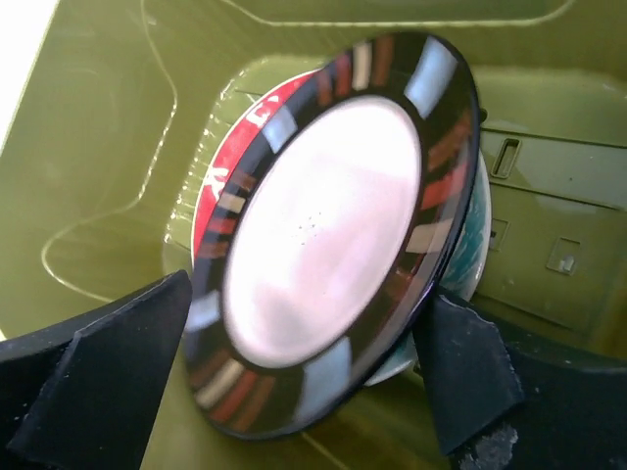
camera range to the surface at (168,372) = 12.7 cm
camera range to the bin floor located at (549,215) = 19.8 cm
camera range to the surface at (468,379) = 9.1 cm
camera range to the red plate located at (233,146) = 27.4 cm
camera range to the surface at (187,115) = 34.5 cm
camera range to the surface at (584,178) = 19.2 cm
